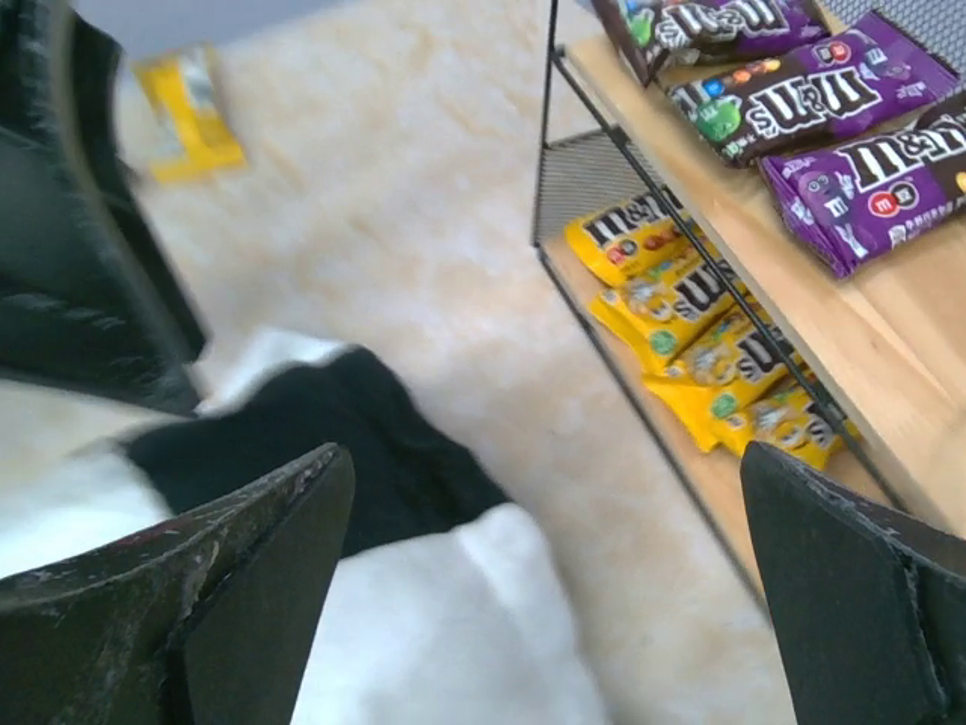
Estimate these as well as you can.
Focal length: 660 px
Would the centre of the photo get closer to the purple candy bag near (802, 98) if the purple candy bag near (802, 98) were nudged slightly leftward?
yes
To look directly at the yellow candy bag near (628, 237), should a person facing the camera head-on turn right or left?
left
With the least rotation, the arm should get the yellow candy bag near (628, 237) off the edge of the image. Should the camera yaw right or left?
left
